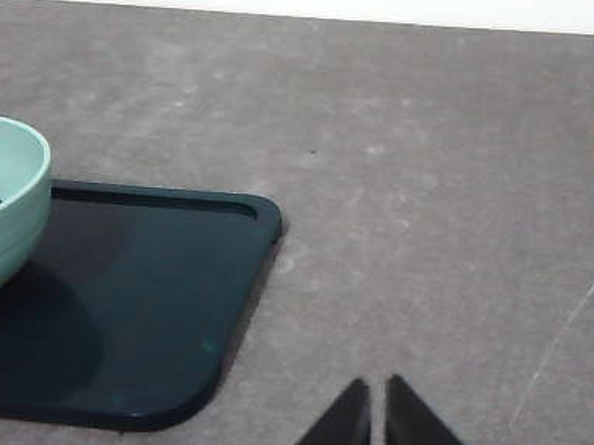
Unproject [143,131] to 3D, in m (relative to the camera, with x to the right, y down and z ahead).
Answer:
(-0.102, -0.060, 0.485)

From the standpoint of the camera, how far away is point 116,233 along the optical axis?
0.378 metres

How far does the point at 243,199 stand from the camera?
39.7cm

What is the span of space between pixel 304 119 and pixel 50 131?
16.7 cm

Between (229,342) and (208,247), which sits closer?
(229,342)

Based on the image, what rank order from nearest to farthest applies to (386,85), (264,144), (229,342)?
1. (229,342)
2. (264,144)
3. (386,85)

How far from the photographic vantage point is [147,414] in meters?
0.268

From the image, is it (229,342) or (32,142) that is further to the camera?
(32,142)

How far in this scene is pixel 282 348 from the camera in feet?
0.993

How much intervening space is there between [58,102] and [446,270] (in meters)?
0.326

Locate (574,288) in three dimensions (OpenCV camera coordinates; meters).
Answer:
(0.134, 0.032, 0.330)

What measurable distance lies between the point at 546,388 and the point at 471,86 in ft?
1.064

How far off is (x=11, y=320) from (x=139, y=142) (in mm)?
179

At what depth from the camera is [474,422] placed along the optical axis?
0.865 ft

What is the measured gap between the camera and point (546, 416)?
0.265m

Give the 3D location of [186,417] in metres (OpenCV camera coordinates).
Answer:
(-0.041, 0.074, 0.274)

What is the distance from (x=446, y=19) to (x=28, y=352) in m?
0.508

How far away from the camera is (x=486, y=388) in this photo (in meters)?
0.278

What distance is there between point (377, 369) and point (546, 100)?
321 mm

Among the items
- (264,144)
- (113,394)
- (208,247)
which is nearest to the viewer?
(113,394)

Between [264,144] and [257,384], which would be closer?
[257,384]

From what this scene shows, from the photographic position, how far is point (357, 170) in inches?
17.12

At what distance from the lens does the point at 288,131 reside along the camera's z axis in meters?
0.485
